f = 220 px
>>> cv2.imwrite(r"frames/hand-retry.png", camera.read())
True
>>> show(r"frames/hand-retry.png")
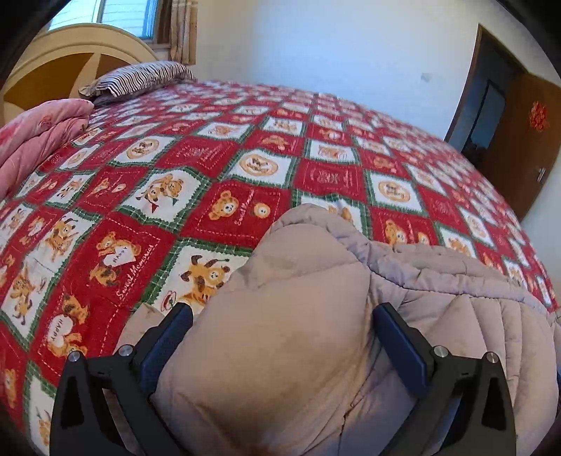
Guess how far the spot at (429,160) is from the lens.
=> 46.9 cm
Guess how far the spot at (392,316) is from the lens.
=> 8.5 cm
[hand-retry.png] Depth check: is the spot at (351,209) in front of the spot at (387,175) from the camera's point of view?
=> yes
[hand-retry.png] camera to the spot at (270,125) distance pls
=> 38.9 cm
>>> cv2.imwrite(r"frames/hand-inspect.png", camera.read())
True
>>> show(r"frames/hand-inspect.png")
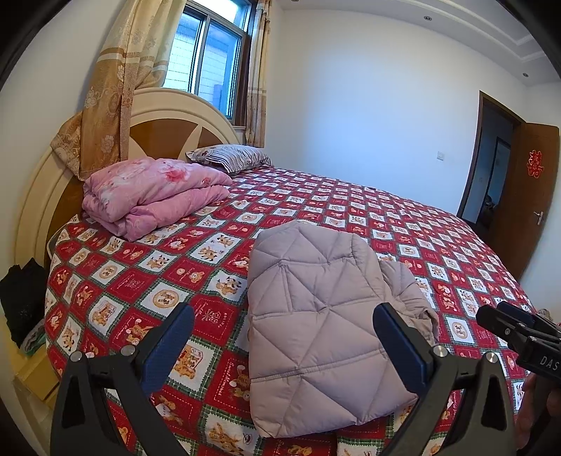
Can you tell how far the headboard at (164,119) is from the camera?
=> 93.4 cm
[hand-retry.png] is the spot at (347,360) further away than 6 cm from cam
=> yes
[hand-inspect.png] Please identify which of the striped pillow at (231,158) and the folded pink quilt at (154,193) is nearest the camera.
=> the folded pink quilt
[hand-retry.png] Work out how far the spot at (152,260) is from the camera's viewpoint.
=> 15.2 cm
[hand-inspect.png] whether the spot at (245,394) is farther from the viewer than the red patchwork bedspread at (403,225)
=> no
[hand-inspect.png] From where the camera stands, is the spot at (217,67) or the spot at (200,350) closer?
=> the spot at (200,350)
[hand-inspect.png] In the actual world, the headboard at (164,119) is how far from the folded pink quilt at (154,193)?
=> 69.6 cm
